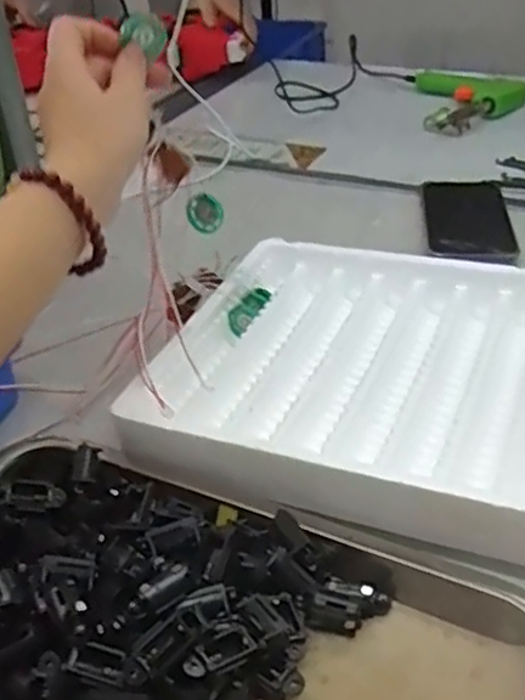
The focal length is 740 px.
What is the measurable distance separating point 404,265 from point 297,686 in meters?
0.362

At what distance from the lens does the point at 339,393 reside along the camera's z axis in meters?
0.485

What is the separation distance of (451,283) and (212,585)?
1.047ft

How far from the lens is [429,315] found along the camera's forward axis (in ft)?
1.807

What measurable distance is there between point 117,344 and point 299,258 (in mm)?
170

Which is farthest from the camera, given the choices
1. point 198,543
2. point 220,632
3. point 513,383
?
point 513,383

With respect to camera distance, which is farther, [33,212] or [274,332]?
[274,332]

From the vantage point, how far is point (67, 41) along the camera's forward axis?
1.412 feet

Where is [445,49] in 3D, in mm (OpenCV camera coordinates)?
(570, -938, 2351)

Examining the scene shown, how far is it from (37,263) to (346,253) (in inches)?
12.59

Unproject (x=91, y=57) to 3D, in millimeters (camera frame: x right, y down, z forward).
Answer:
(-101, -173, 444)

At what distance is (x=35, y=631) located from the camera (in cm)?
33.5

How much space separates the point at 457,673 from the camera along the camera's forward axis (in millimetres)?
351

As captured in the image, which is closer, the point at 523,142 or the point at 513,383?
the point at 513,383

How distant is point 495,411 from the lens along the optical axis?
0.458m

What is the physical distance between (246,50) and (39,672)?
1.047m

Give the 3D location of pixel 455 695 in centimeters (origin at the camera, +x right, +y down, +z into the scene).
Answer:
(9.0, 16.2, 34.3)

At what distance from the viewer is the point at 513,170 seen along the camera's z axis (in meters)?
0.805

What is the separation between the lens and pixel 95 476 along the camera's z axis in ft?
1.424

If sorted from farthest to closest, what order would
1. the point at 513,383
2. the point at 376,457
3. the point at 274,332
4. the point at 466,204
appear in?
the point at 466,204 > the point at 274,332 > the point at 513,383 > the point at 376,457

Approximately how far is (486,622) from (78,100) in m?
0.346

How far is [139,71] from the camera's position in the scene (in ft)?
1.461

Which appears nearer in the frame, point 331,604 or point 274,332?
point 331,604
